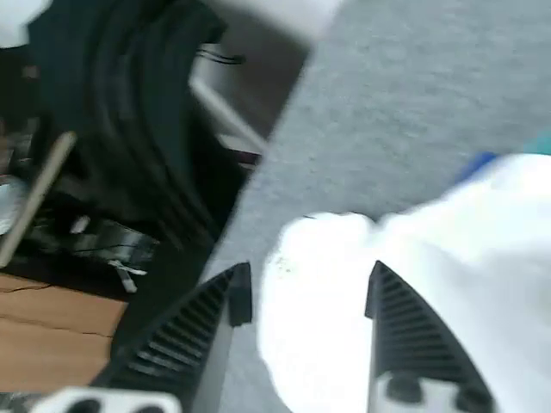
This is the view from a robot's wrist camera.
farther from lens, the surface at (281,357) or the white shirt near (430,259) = The surface at (281,357)
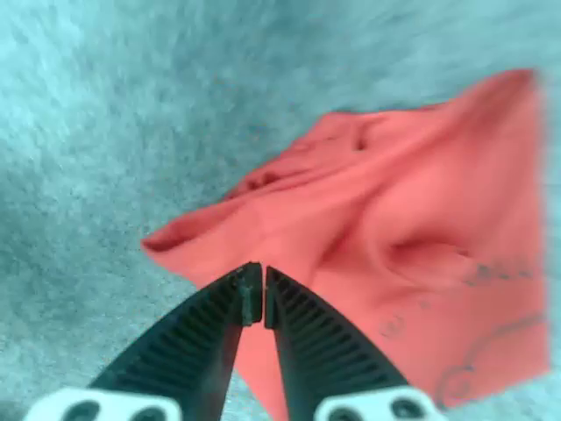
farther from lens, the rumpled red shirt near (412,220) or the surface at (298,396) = The rumpled red shirt near (412,220)
